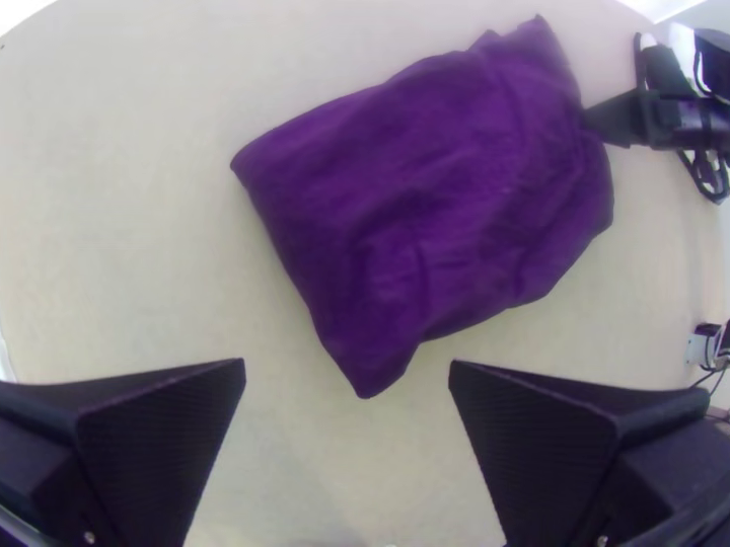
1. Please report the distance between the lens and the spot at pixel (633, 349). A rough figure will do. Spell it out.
thirty-six centimetres
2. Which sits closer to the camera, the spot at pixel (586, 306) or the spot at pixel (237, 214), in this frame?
the spot at pixel (237, 214)
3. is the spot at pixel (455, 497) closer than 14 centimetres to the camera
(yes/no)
no
